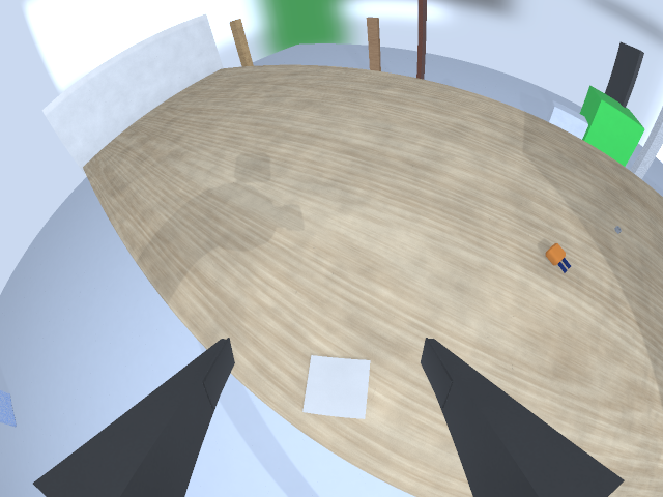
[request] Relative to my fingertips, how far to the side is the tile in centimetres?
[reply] right by 0.8 centimeters
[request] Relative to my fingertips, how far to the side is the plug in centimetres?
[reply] right by 29.3 centimeters
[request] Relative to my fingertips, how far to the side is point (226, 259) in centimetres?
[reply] left by 13.2 centimeters
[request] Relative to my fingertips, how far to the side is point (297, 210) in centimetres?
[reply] left by 4.1 centimeters
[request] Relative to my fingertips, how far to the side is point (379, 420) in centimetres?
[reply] right by 4.6 centimeters
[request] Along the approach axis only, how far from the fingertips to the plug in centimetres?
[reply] about 15.8 centimeters
